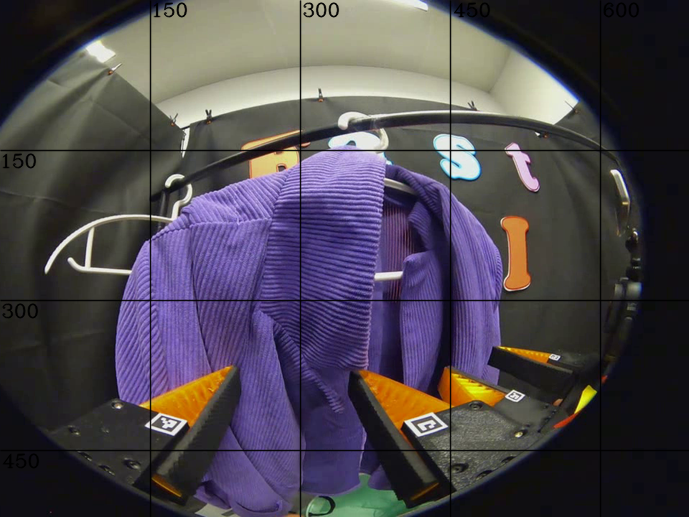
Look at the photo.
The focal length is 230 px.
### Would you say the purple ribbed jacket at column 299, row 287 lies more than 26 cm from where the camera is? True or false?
False

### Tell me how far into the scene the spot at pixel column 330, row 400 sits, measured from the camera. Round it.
Around 13 cm

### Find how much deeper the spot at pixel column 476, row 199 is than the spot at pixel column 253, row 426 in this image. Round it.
Around 61 cm

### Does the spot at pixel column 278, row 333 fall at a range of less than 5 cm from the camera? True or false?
False

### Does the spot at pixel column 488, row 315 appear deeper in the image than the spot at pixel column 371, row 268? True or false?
True

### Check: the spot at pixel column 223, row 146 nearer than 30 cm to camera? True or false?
False

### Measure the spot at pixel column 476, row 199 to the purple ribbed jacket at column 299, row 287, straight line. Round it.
Around 82 cm

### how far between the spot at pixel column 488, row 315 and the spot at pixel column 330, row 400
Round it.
Around 16 cm

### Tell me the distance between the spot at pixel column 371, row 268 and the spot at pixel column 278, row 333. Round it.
Around 7 cm

